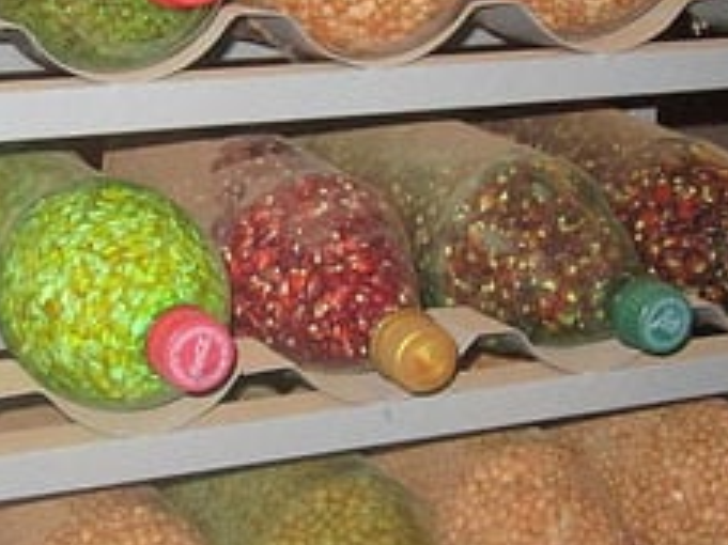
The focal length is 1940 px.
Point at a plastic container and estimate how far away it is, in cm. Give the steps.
Position in the image: (514, 235)
Edge pixels: (309, 136), (687, 341)
Span in the image = sqrt((687 - 309)^2 + (341 - 136)^2) = 430 px
Physical span: about 18.0 cm
Distance = focal length * physical span / span in the image = 1940 * 18.0 / 430 = 81.2 cm
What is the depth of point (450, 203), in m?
0.819
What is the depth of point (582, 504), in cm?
83.6
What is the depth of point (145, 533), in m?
0.787
